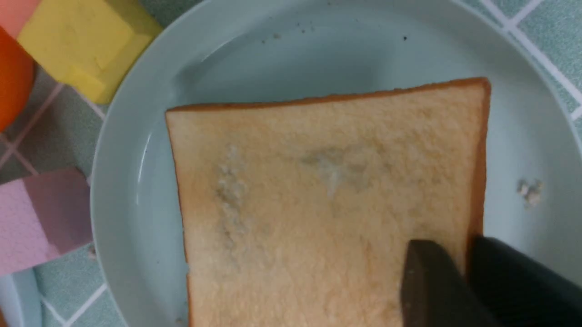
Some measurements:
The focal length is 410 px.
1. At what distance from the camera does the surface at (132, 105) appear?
0.170 meters.
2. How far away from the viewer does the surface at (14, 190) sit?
0.160 meters.
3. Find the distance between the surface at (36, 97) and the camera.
0.193 meters.
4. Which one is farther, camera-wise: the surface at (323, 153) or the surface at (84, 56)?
The surface at (84, 56).
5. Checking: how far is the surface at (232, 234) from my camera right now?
0.120 meters.
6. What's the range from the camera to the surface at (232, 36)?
0.168 meters.
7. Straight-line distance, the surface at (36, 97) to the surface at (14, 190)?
0.055 meters.
